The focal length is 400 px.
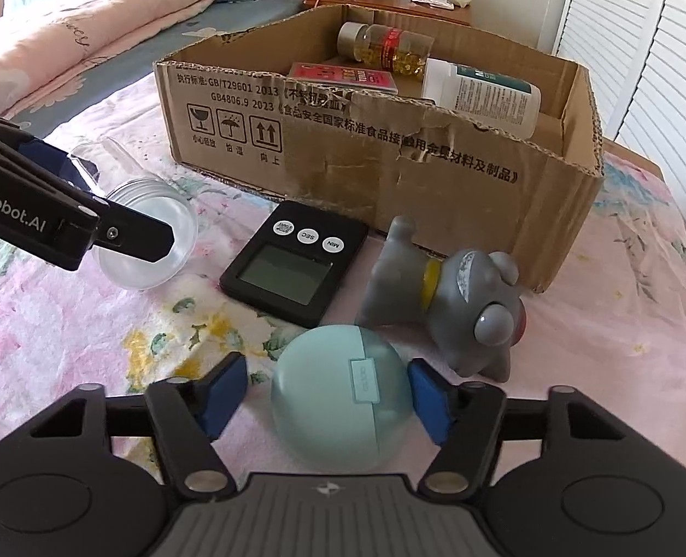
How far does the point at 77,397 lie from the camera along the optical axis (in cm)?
7.5

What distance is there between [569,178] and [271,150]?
0.495 ft

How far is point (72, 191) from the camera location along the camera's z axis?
0.113m

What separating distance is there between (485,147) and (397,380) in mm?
100

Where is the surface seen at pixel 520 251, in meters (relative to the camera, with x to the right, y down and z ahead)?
(0.084, -0.012, 0.179)

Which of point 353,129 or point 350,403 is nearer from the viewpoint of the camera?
point 350,403

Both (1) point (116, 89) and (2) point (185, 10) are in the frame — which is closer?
(1) point (116, 89)

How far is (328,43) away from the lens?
0.363 metres

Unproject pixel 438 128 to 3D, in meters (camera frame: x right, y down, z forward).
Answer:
(0.040, -0.063, 0.161)

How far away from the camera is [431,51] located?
32.0cm

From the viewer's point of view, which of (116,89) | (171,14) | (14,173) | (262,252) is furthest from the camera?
(171,14)

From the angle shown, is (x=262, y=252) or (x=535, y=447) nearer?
(x=535, y=447)

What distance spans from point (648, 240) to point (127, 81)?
2.480ft

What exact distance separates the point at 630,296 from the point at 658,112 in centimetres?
49.6

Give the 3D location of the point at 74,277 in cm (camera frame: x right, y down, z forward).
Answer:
(-14.7, 0.0, 18.9)

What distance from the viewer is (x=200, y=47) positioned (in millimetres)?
230

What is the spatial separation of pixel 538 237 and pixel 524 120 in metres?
0.126

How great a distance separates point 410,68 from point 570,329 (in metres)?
0.271

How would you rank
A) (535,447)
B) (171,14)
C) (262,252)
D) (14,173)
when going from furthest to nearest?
(171,14), (262,252), (535,447), (14,173)

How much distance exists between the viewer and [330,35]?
35.9 centimetres

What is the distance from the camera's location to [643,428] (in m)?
0.145

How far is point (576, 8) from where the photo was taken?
3.003 feet

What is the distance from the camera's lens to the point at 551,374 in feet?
0.551
